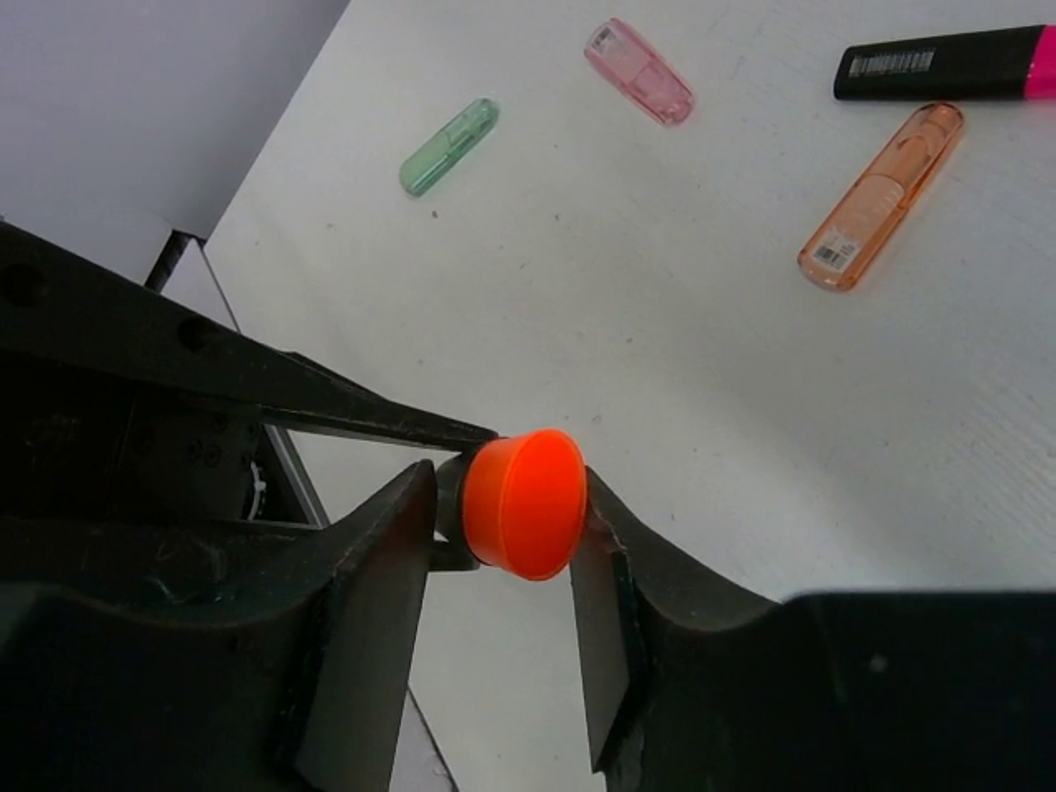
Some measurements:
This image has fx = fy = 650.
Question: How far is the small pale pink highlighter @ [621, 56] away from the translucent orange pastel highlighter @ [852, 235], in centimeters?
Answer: 17.3 centimeters

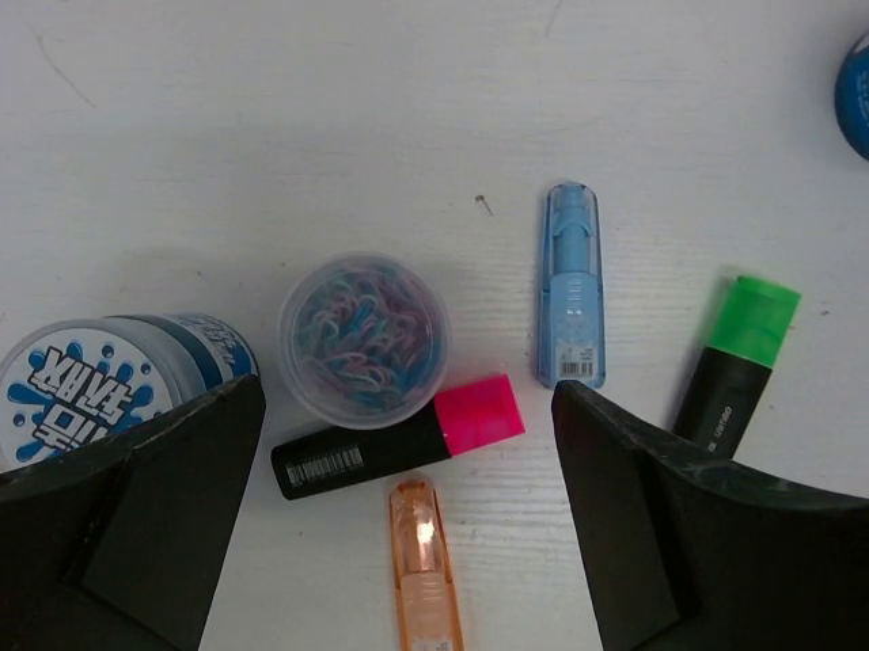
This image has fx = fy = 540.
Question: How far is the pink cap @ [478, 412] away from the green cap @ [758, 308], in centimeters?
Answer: 11.7 centimeters

